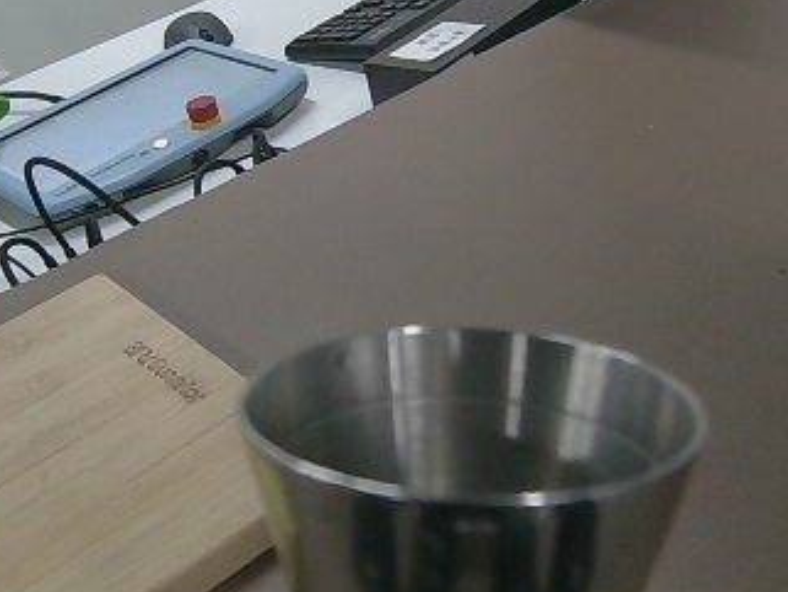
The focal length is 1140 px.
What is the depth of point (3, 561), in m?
0.45
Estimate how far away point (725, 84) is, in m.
0.72
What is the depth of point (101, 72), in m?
1.30
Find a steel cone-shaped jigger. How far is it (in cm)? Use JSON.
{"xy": [425, 521], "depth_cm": 10.1}
